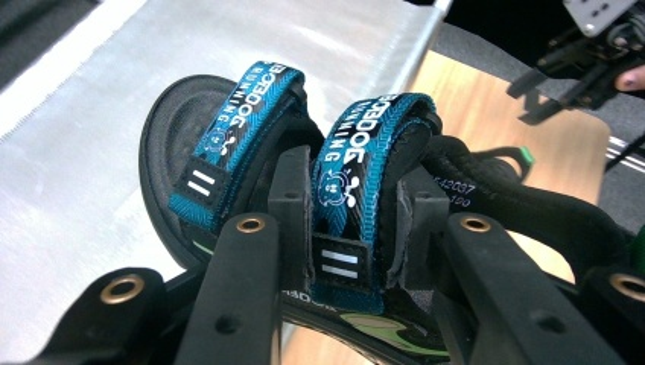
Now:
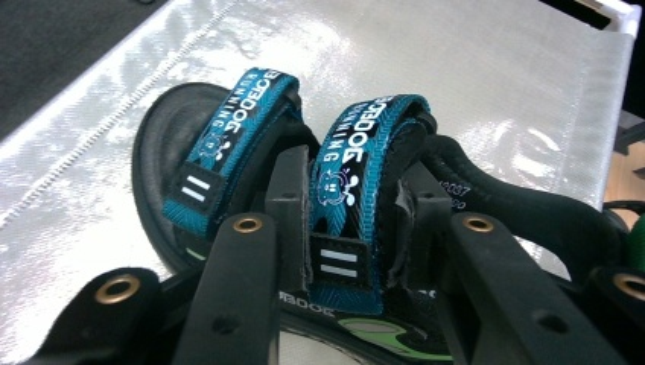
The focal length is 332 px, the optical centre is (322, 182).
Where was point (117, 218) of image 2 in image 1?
[38, 164]
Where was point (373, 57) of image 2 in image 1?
[224, 45]
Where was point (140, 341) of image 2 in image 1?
on the gripper
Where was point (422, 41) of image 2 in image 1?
[264, 30]
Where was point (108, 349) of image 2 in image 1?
on the gripper
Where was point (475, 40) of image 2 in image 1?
[308, 24]
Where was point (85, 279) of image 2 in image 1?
[17, 199]
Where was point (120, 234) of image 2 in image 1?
[40, 173]
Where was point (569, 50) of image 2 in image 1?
[387, 24]
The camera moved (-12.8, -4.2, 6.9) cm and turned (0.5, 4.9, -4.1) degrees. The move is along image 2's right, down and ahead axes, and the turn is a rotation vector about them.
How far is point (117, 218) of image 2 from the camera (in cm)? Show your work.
Match in image 1: (38, 164)
Lens distortion: small
Without the rotation = (38, 164) rotated by (-0.5, -4.9, 4.1) degrees = (-13, 143)
Parallax in x = -13 - 117 = -130 px
Pixels from centre = -13 - 322 = -335 px
Depth = (focal length * move right - pixels from centre * move ahead) / parallax = (332 * (-12.8) - (-335) * 6.9) / (-130) = (-4249.6 - (-2311.5)) / (-130) = -1938.1 / (-130) = 14.9 cm
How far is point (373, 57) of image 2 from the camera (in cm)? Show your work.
Match in image 1: (224, 45)
Lens distortion: small
Without the rotation = (224, 45) rotated by (-0.5, -4.9, 4.1) degrees = (203, 37)
Parallax in x = 203 - 373 = -170 px
Pixels from centre = 203 - 322 = -119 px
Depth = (focal length * move right - pixels from centre * move ahead) / parallax = (332 * (-12.8) - (-119) * 6.9) / (-170) = (-4249.6 - (-821.1)) / (-170) = -3428.5 / (-170) = 20.2 cm
